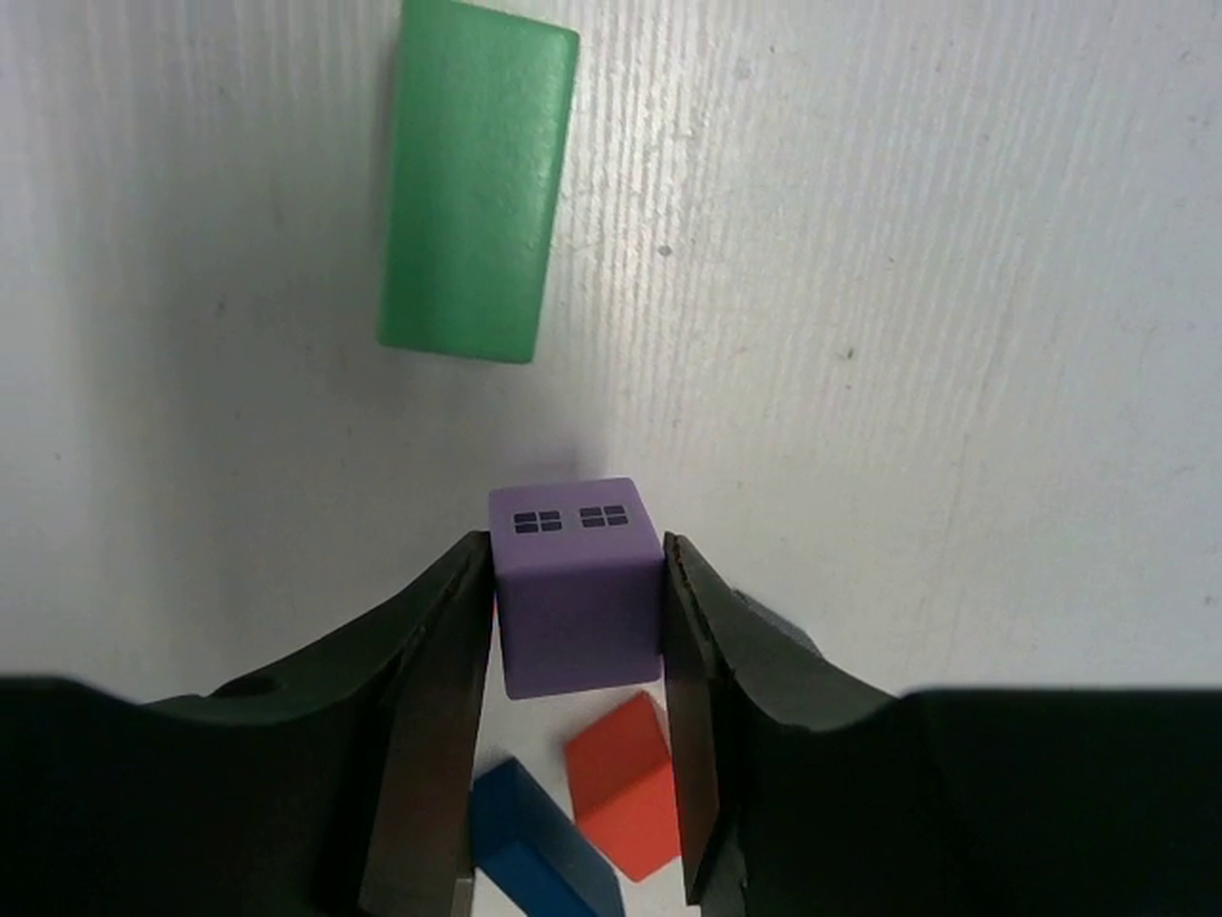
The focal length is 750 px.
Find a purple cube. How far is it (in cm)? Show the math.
Location: (575, 545)
Edge pixels: (571, 484), (590, 688)
Size in pixels = √((590 − 571)² + (688 − 484)²) = 205 px
True size ≈ 3.9 cm
Depth = focal length × true size / size in pixels = 750 × 3.9 / 205 = 14.3 cm
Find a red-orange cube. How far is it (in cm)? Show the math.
Location: (621, 778)
Edge pixels: (610, 714), (638, 882)
Size in pixels = √((638 − 610)² + (882 − 714)²) = 170 px
True size ≈ 4.3 cm
Depth = focal length × true size / size in pixels = 750 × 4.3 / 170 = 19.0 cm
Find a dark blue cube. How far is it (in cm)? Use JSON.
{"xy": [531, 851], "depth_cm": 18.9}
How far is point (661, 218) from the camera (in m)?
0.167
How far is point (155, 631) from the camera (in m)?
0.180
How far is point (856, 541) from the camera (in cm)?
20.6
